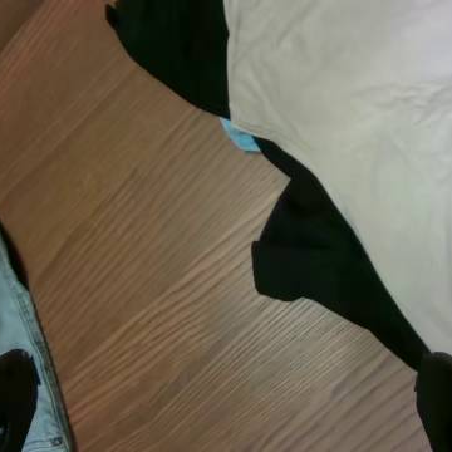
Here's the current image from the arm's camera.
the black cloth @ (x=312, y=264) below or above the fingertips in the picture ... Above
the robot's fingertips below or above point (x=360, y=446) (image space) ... Above
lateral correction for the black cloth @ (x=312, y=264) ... Right
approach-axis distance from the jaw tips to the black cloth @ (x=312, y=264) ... 0.21 m
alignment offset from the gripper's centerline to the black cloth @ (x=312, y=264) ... Right by 0.07 m / down by 0.09 m
